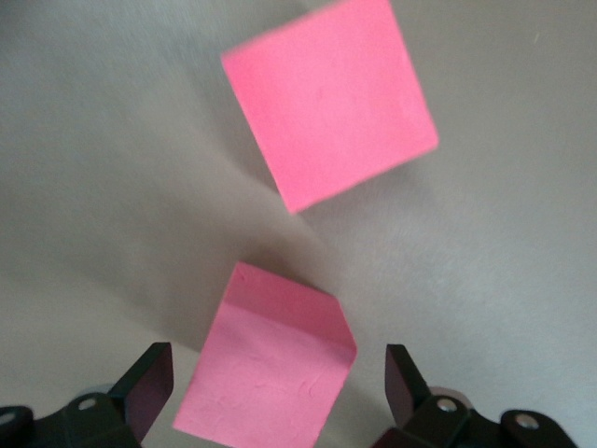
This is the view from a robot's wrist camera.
distance from camera to pixel [227, 27] ... 175mm
depth to pixel [106, 372] ... 203mm
pixel [16, 263] camera depth ... 188mm
pixel [543, 327] z-depth ... 217mm
the red block at [271, 374]-pixel [41, 64] closer to camera ... the red block at [271, 374]
depth of pixel [270, 28] ... 177mm
